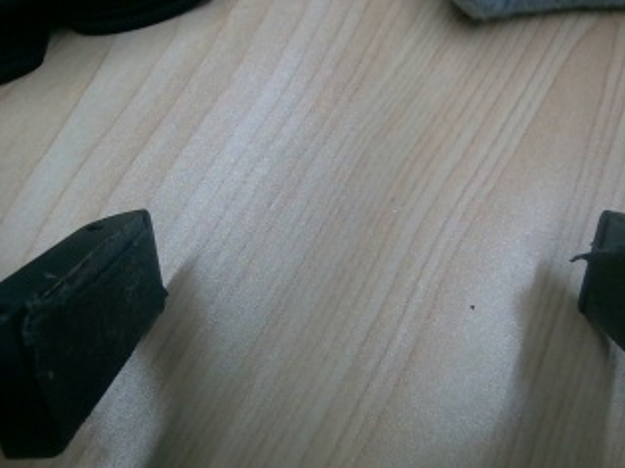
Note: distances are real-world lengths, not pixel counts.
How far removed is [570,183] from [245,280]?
0.082 m

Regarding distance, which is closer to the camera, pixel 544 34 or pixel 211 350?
pixel 211 350

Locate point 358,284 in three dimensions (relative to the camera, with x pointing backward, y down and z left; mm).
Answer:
(-95, 11, -10)

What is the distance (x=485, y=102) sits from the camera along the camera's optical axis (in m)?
0.113

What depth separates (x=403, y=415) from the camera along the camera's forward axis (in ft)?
0.274

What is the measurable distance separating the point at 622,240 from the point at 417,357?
0.044 meters

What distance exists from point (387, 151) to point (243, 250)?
0.044 meters

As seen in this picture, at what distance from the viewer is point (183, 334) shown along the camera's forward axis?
93 millimetres

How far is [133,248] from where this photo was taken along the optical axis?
0.250ft

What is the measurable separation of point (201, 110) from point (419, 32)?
0.067 metres

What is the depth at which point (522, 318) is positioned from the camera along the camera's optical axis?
90 millimetres

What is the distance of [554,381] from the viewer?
0.276ft

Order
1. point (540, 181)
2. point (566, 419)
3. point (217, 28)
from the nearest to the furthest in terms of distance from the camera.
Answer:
point (566, 419)
point (540, 181)
point (217, 28)

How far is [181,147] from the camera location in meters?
0.112

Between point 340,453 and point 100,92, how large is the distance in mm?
110

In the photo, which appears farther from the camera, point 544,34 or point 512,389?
point 544,34

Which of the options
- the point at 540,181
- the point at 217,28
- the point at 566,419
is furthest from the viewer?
the point at 217,28

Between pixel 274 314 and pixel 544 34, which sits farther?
pixel 544 34

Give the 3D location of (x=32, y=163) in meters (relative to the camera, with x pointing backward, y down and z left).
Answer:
(-0.112, -0.018, 0.070)

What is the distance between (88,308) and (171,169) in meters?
0.053

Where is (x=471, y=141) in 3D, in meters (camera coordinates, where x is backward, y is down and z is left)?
(-0.108, -0.024, -0.041)

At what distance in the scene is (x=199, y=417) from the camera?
0.281ft

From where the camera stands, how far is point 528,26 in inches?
4.87
